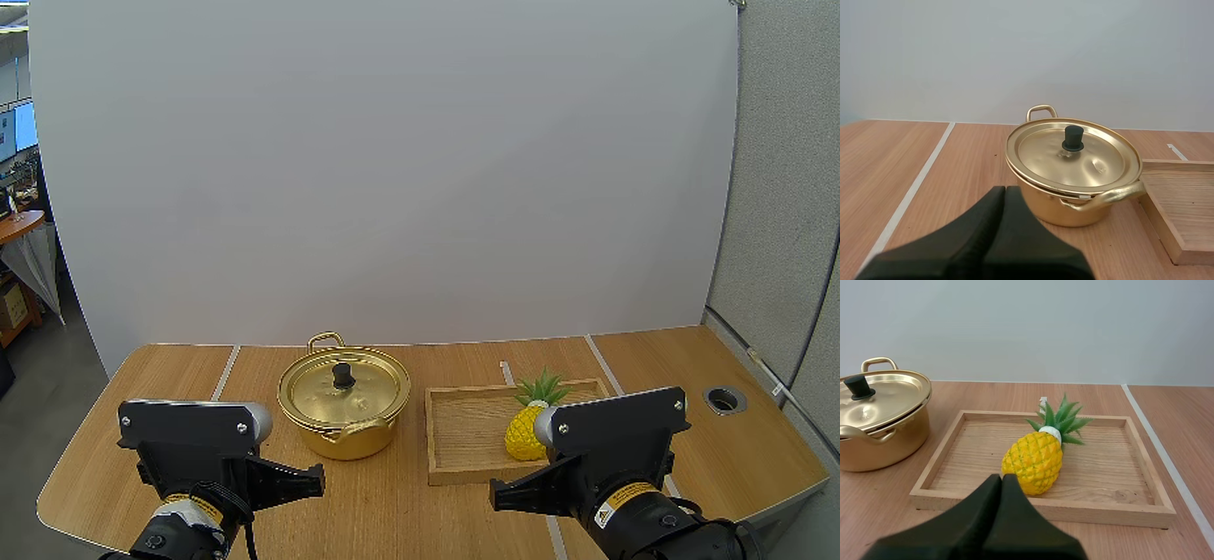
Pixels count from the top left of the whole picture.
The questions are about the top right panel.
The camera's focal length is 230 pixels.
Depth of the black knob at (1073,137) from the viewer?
Around 27 centimeters.
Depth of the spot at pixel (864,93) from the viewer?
Around 45 centimeters.
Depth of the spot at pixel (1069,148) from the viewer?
Around 28 centimeters.
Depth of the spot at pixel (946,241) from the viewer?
Around 6 centimeters.
